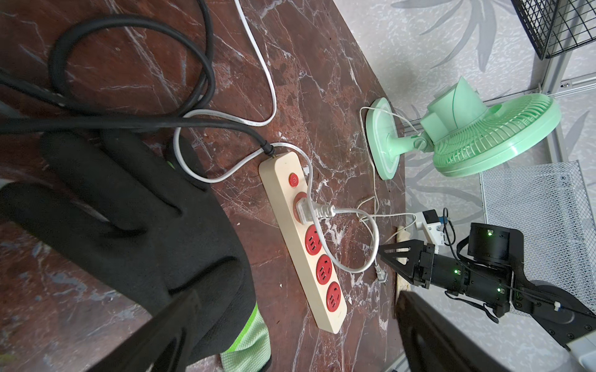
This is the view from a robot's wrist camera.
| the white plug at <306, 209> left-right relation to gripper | right |
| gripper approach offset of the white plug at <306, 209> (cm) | 14.1 |
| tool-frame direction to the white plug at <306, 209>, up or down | down |
